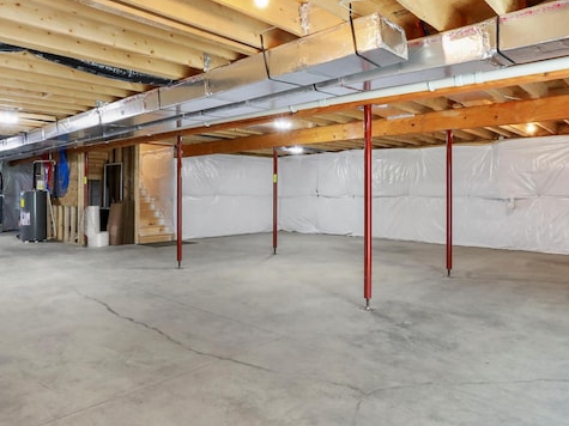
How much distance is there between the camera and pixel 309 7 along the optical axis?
2507mm

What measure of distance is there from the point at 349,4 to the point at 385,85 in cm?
92

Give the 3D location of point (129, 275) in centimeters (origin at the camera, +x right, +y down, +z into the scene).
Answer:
(-183, 74, 506)

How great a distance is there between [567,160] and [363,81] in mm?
5546

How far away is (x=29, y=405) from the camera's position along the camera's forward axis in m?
2.05

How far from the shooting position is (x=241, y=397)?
2155mm

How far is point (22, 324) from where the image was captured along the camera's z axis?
3.22m

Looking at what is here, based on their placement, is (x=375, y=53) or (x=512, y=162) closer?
(x=375, y=53)

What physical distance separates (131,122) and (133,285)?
1.72 meters

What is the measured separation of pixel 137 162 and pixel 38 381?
6241 millimetres

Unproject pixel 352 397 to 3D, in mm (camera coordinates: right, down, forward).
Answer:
(331, 902, 2176)

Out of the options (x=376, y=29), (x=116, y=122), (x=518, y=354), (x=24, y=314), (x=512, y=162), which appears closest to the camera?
(x=376, y=29)

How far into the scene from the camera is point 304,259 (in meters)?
6.44

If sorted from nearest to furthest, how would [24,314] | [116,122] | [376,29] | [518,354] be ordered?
[376,29], [518,354], [24,314], [116,122]

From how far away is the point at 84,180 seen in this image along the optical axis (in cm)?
810

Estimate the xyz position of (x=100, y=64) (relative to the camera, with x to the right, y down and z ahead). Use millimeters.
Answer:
(-1422, -1150, 3187)

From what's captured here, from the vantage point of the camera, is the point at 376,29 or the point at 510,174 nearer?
the point at 376,29

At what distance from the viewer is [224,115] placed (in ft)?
13.4

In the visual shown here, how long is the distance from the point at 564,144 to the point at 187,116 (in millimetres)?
6083

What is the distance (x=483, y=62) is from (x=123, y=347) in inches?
112

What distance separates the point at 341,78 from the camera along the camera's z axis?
9.92 ft

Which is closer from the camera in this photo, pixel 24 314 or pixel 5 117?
pixel 24 314

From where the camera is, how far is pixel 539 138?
719 cm
